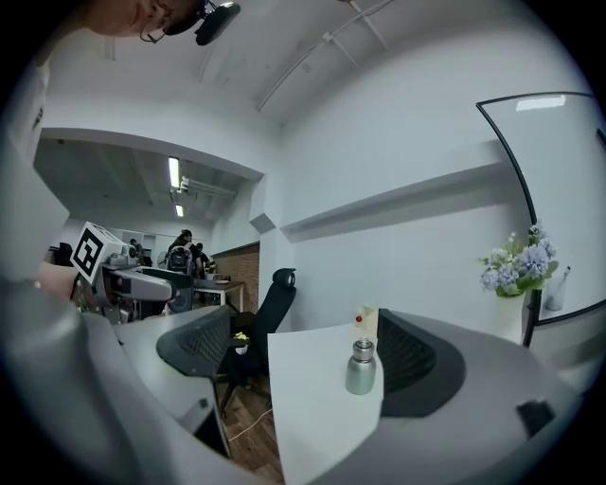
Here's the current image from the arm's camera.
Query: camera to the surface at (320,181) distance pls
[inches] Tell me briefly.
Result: Relative to the camera, the surface at (320,181) sits at a depth of 44.9 inches.
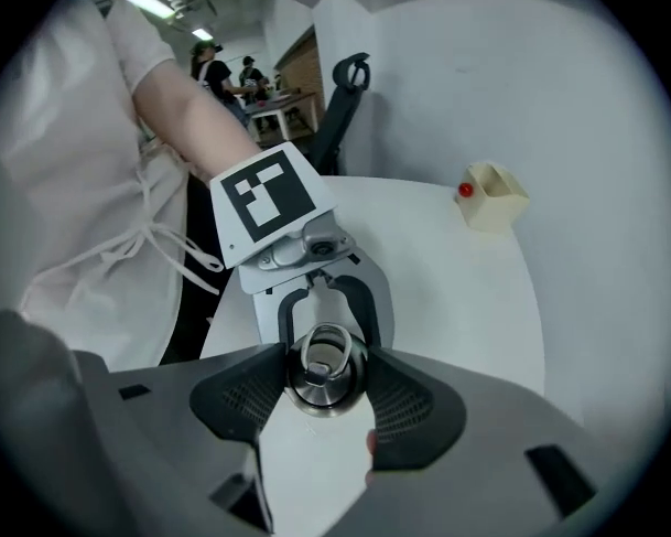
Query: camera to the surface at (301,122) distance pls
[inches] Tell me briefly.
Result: Relative to the camera, the surface at (301,122) sits at a depth of 89.2 inches.
